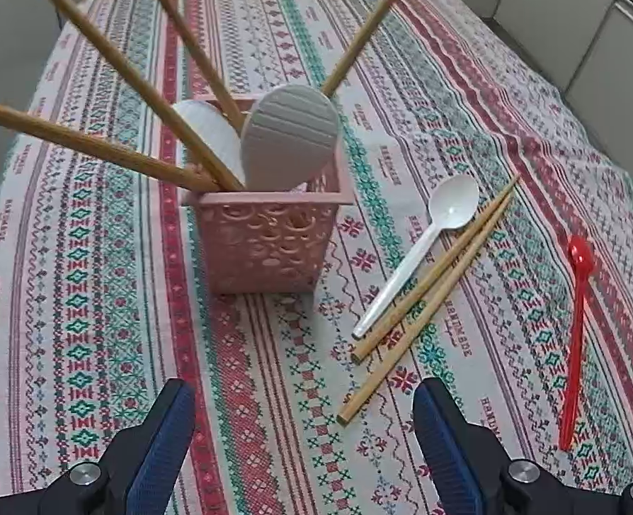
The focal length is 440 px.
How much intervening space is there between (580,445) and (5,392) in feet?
1.27

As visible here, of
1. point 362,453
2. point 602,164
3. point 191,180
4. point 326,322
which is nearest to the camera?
point 191,180

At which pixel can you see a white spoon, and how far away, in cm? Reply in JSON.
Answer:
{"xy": [420, 251], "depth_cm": 29.3}

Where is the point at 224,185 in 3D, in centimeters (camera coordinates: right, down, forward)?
(-4.3, -3.3, 19.7)

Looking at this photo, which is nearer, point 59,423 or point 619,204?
point 59,423

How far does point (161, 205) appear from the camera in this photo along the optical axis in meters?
0.30

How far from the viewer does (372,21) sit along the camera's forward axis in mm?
206

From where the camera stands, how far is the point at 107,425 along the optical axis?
218 millimetres

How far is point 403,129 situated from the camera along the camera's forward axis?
0.39 m

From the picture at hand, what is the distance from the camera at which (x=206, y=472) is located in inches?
8.41

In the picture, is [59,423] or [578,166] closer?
[59,423]

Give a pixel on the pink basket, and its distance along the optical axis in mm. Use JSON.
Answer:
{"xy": [264, 244], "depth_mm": 228}

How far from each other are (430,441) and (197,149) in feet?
0.48

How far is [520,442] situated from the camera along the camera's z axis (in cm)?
24.4

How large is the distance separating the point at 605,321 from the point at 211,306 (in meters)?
0.31

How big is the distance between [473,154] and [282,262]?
0.752 feet

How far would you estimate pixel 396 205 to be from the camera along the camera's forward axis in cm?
33.1

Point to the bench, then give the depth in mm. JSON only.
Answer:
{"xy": [250, 506], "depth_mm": 207}

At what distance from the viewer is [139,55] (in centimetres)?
41.3

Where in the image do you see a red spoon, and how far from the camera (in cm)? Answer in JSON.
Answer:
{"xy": [576, 343], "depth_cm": 28.4}

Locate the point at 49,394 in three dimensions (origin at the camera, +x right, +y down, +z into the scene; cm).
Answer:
(-16.3, 8.2, 22.0)
